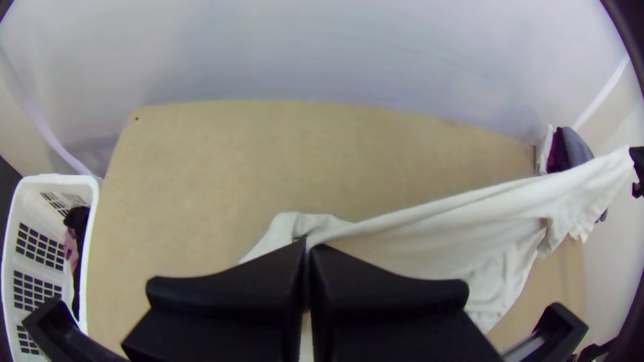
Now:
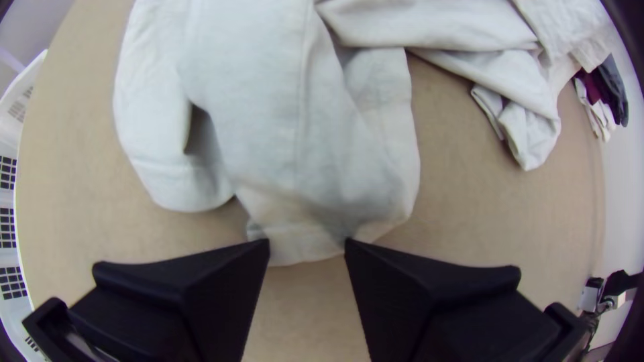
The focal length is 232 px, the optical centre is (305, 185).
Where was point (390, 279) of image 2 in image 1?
on the gripper
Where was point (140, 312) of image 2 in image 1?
on the gripper
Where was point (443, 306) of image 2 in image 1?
on the gripper
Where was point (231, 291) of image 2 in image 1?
on the gripper
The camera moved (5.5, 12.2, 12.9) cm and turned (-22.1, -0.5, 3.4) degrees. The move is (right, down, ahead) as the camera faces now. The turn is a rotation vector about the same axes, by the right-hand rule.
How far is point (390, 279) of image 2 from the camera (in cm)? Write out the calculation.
Match in image 1: it moves with the camera, so can't triangulate
Depth ≈ 6.3 cm
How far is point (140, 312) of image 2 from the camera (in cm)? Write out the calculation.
Match in image 1: it moves with the camera, so can't triangulate
Depth ≈ 3.6 cm
